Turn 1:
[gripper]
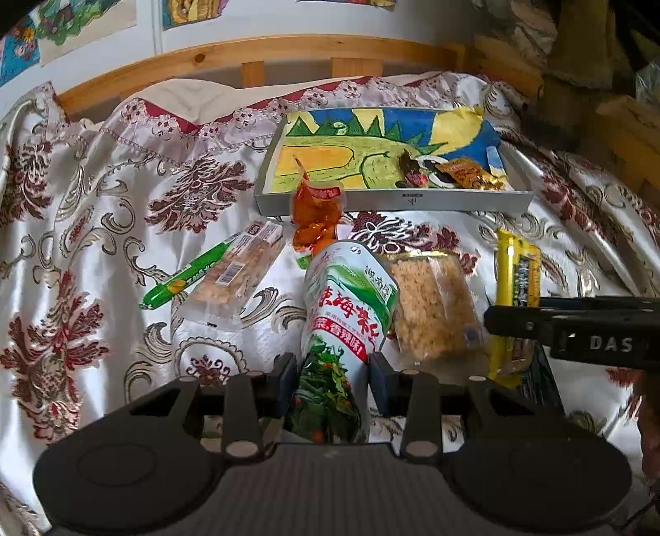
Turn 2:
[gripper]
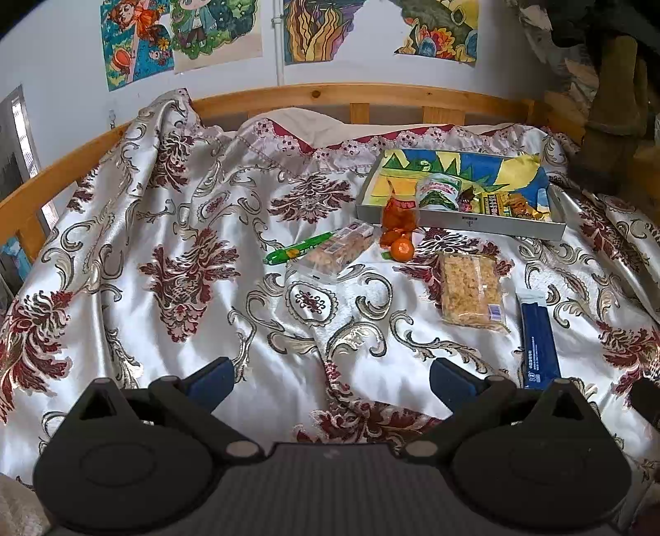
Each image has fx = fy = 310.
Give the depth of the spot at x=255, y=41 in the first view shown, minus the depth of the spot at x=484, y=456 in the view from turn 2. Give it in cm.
39.3 cm
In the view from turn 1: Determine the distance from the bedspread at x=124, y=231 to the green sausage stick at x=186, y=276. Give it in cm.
12.2 cm
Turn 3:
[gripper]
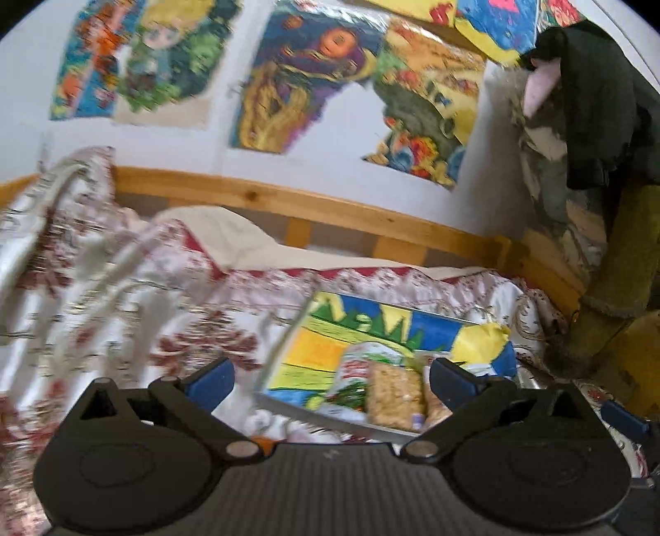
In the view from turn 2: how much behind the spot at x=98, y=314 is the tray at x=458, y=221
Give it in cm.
21.4 cm
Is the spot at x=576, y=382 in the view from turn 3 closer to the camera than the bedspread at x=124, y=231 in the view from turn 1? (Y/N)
N
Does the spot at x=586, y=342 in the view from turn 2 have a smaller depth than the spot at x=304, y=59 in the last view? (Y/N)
Y
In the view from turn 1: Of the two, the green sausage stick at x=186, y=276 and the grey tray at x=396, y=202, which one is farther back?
the grey tray
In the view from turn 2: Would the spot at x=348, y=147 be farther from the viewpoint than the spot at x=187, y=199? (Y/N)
Y
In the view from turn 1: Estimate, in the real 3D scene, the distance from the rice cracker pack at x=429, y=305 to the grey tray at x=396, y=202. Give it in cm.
14.6 cm
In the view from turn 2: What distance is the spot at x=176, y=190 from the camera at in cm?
49.8 cm
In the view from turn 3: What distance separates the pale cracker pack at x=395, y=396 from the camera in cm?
34.9 cm
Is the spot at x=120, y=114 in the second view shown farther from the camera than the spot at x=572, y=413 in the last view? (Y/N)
Y
